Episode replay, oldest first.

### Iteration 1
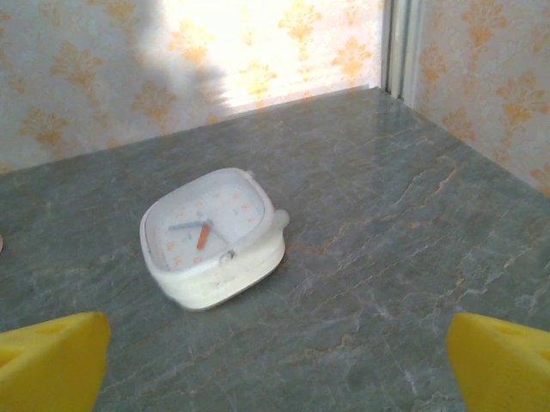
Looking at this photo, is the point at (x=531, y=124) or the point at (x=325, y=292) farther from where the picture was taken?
The point at (x=531, y=124).
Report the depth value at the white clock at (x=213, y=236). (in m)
0.226 metres.
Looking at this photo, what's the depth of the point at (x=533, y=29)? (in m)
0.296 metres.
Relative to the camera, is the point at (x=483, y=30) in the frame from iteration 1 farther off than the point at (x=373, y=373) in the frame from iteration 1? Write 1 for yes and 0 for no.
1

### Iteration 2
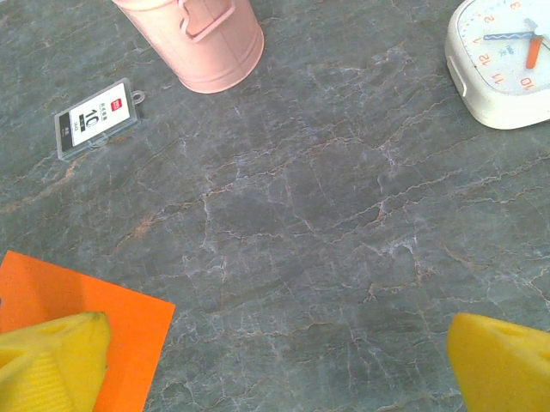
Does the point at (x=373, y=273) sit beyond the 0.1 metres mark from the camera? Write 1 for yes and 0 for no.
1
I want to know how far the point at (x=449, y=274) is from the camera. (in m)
0.212 metres.
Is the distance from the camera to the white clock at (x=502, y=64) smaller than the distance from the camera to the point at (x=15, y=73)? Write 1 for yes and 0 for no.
1
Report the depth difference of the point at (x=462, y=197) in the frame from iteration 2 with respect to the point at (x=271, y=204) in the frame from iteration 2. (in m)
-0.036 metres.
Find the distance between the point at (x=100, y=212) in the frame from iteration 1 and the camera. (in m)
0.325 metres.

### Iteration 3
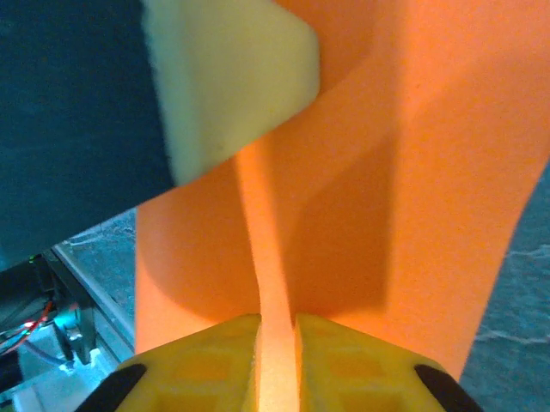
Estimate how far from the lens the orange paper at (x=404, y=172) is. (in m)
0.074 metres.
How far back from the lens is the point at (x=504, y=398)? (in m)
0.073 metres.

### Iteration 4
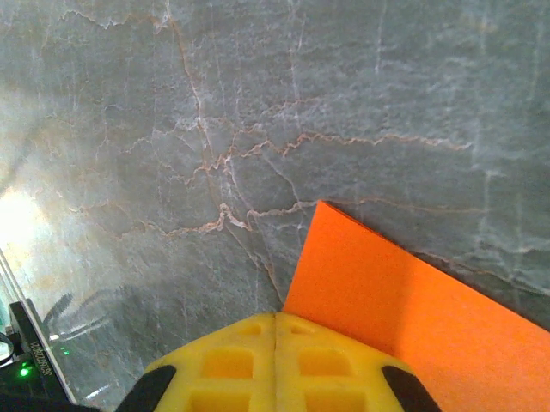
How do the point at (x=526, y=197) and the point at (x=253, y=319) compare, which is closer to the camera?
The point at (x=526, y=197).
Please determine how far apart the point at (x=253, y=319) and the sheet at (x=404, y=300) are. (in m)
0.037 metres.
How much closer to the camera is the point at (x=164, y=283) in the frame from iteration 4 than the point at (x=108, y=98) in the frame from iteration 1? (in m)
0.291 metres.
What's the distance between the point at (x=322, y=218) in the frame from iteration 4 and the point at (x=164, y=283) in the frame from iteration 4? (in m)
0.086 metres.
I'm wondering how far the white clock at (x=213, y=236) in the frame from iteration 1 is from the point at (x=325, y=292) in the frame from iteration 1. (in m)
0.084 metres.
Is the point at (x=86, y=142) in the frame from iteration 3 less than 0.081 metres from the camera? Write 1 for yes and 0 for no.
1
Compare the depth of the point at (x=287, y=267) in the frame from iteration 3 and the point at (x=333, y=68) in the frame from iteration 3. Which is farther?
The point at (x=287, y=267) in the frame from iteration 3.
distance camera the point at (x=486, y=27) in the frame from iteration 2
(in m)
0.217 metres.
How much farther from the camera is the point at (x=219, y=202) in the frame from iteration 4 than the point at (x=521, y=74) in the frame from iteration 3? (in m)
0.045 metres.
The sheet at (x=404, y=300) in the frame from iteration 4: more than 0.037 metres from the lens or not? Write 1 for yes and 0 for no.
1
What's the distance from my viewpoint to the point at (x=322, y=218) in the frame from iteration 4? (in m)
0.078 metres.
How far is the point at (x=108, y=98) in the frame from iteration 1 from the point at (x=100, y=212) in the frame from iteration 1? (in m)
0.182 metres.
